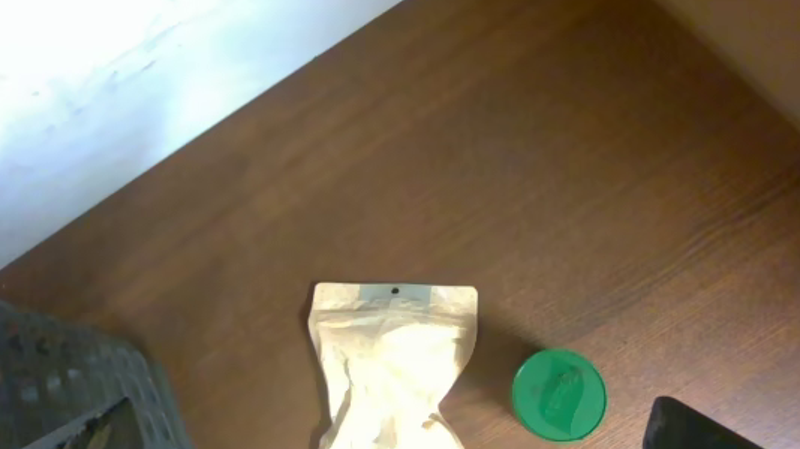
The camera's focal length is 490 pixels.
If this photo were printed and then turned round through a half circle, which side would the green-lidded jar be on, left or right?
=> left
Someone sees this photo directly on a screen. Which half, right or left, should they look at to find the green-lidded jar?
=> right
